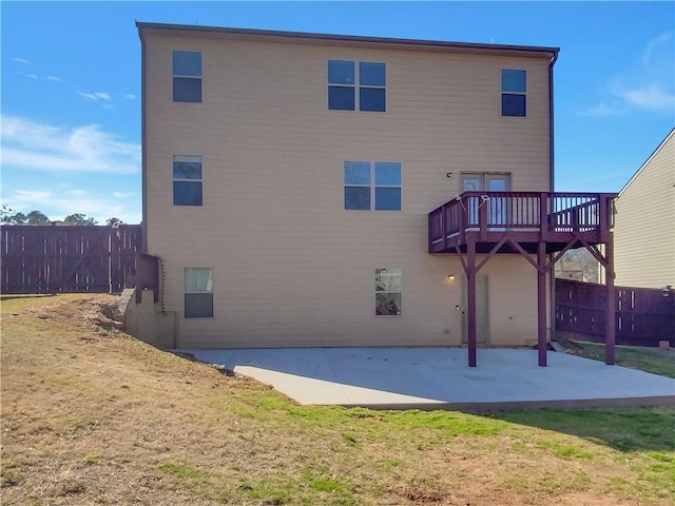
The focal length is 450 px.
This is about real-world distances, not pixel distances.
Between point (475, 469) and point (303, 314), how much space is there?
741cm

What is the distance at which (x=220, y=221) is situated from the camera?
11.0 metres

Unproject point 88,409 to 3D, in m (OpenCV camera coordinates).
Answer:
(-2.06, 1.29, 3.70)

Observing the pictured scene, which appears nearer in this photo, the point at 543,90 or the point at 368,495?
the point at 368,495

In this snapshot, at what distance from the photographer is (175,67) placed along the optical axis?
1100cm

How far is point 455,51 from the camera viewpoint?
38.2 feet

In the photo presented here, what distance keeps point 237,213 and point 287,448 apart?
25.9ft

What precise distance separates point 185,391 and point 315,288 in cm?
617

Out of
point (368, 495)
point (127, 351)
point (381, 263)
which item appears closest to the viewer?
point (368, 495)

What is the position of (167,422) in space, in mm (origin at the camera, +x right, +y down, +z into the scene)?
(-1472, 1463, 3883)

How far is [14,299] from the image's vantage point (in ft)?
27.8

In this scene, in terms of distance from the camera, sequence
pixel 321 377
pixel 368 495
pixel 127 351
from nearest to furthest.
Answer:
pixel 368 495 < pixel 127 351 < pixel 321 377

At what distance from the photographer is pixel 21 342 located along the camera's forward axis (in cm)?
504

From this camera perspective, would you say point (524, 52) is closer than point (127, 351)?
No

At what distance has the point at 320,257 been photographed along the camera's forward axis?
11.2 metres

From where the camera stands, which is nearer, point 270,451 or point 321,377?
point 270,451

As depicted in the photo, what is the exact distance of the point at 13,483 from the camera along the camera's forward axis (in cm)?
261

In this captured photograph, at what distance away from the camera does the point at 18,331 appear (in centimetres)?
546

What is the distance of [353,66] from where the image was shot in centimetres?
1155

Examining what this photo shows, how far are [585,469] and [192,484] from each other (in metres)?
3.46

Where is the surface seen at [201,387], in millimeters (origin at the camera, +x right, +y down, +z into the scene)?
(-1714, 1700, 5680)

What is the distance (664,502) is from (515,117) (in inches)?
408

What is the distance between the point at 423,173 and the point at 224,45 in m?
5.90
